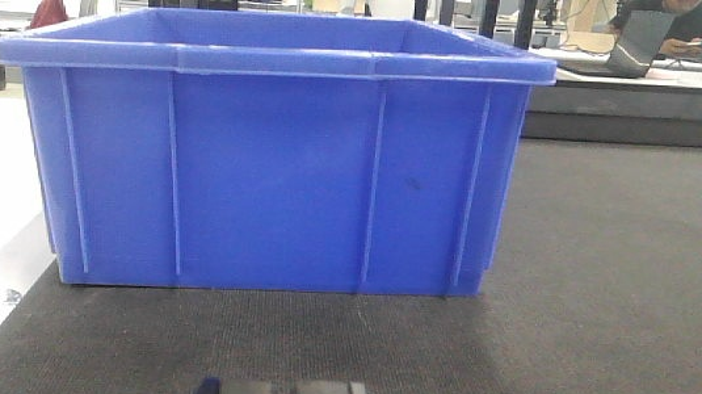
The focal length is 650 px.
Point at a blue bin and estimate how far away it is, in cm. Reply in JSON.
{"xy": [272, 172], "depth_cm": 43.2}
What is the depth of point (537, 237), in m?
0.607
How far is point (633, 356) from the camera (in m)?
0.412
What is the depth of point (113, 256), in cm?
46.3
